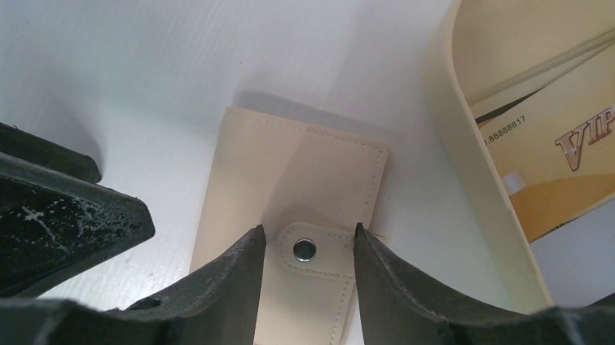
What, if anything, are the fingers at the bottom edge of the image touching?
The strap of a tan, wallet-like item
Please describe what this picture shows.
Two dark gripper fingers are positioned at the snap strap of a tan, stitched, wallet-like item on a pale surface, with a black object to the left and a cream-coloured, open container-like object to the right.
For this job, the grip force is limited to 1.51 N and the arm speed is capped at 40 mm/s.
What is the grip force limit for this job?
The grip force limit is 1.51 N.
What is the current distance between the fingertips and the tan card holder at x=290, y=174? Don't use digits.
Three centimetres.
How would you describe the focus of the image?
Slightly soft overall
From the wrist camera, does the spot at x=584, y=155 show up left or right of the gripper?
Right.
